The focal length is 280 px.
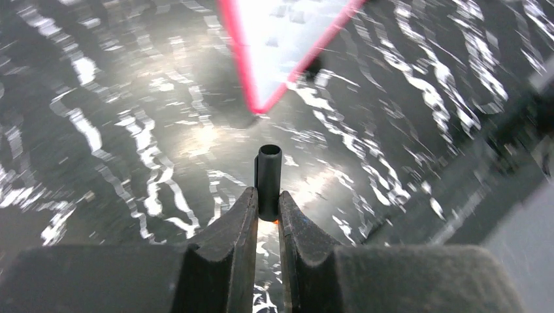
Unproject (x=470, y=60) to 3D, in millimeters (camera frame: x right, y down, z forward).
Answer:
(293, -146, 411)

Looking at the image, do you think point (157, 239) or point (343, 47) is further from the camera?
point (343, 47)

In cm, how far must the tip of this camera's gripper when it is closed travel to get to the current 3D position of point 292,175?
18.8

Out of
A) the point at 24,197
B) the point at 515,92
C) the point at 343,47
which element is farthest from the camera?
the point at 515,92

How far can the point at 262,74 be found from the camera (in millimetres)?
251

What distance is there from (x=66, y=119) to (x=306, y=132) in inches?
10.24

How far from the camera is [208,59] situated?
12.80 inches

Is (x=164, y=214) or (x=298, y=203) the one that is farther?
(x=298, y=203)

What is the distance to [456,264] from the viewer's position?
0.105 ft

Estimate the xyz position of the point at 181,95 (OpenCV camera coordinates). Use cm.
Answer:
(-10.1, -7.1, 31.5)

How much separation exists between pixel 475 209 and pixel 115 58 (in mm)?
495

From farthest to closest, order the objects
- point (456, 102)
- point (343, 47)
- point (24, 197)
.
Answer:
point (456, 102) > point (343, 47) > point (24, 197)

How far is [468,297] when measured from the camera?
30 millimetres

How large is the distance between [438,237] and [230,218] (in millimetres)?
371

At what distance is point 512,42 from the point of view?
1.421 feet

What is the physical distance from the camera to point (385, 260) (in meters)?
0.032

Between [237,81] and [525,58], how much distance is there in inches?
17.90

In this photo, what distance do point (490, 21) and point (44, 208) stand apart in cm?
63.6

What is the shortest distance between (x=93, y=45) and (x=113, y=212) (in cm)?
18.0

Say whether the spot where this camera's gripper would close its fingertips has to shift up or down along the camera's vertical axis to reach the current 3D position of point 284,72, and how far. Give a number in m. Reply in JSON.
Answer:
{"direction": "up", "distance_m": 0.108}

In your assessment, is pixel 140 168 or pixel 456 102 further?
pixel 456 102

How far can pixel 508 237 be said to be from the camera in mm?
398

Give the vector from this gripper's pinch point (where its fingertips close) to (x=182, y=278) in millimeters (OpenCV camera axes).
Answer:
(-9, -3, -114)

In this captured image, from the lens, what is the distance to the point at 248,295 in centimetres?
9.4

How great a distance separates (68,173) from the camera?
0.283m

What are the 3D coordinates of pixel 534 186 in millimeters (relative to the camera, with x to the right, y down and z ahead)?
(393, 40, 417)

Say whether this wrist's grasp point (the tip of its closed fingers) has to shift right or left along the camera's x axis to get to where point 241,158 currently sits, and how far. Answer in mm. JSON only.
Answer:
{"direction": "left", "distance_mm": 32}
